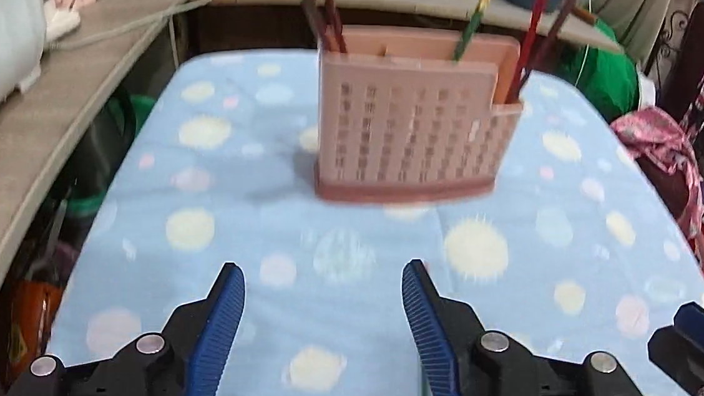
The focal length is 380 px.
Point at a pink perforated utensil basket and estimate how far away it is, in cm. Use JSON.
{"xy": [415, 125], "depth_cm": 30.4}
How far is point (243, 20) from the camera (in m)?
0.844
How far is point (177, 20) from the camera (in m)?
0.763
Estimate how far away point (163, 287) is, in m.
0.281
